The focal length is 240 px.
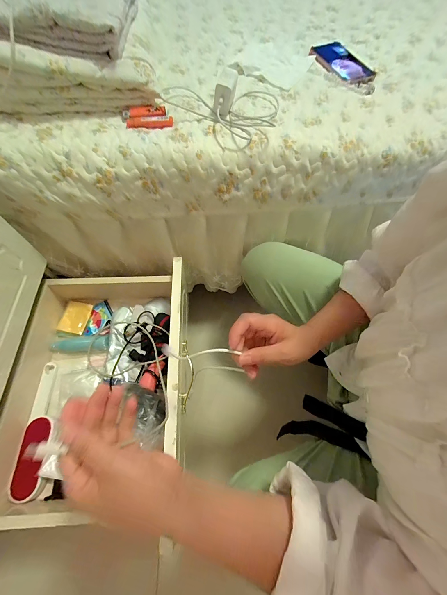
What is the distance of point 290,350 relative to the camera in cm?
30.5

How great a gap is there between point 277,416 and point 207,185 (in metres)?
0.598

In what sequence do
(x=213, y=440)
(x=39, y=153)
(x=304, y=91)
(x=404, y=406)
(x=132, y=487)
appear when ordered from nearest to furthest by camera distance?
(x=132, y=487) → (x=404, y=406) → (x=39, y=153) → (x=304, y=91) → (x=213, y=440)

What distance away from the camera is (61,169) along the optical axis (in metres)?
0.401

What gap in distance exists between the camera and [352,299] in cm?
35.2

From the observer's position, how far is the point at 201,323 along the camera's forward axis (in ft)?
2.464

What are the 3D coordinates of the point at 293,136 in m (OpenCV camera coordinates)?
(0.127, -0.295, 0.437)

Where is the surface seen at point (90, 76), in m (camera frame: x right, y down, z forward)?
(-0.219, -0.365, 0.384)

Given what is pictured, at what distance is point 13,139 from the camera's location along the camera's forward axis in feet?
1.261

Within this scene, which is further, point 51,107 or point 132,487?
point 51,107

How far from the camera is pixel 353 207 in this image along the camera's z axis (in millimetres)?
509

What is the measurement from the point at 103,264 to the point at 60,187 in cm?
18.8

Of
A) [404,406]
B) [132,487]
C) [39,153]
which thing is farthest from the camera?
[39,153]

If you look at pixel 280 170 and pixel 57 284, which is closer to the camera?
pixel 280 170

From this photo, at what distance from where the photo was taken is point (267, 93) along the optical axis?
487 mm

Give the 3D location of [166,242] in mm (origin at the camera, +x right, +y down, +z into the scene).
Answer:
(-126, -124, 532)

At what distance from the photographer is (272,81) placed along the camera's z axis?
0.505 m

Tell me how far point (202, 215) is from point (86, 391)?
43.7cm

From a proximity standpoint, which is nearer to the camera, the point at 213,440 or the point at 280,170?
the point at 280,170

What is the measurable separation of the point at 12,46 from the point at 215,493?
645 mm

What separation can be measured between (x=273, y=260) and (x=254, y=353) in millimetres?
258

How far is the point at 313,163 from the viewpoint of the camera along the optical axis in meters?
0.440

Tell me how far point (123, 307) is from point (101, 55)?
48.1cm
